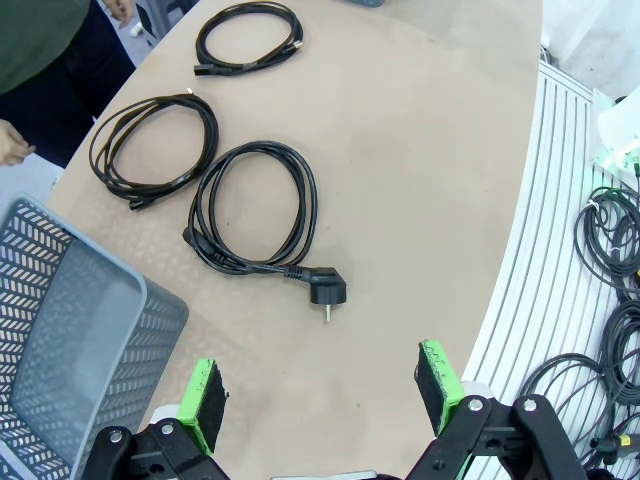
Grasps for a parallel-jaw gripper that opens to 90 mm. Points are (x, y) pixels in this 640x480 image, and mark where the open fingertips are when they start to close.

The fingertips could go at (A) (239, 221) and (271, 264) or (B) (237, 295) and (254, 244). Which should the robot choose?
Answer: B

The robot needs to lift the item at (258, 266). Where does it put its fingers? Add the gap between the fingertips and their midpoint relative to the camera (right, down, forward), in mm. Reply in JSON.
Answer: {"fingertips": [[270, 287], [282, 219]], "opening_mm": 78, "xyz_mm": [-46, 9, 395]}

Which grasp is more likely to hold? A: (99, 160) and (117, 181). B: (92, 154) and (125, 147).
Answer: B

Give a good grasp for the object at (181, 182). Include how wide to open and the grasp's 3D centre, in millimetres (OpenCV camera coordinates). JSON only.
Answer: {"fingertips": [[102, 191], [126, 169]], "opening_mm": 45, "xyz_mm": [-267, -83, 416]}

